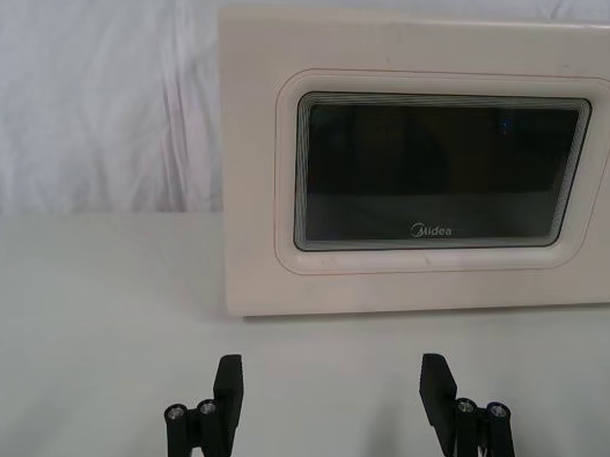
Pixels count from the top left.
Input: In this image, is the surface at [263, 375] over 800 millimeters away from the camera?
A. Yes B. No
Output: B
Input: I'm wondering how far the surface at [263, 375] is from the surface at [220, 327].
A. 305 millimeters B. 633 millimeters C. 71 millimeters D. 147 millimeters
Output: C
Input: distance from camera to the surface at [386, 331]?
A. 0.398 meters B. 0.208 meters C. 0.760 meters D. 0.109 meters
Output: A
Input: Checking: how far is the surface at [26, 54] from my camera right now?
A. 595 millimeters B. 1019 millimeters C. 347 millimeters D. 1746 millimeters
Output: A
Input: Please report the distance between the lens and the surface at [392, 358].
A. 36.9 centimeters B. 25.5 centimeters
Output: A
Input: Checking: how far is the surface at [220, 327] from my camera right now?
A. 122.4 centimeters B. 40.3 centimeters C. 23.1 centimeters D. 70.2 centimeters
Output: B
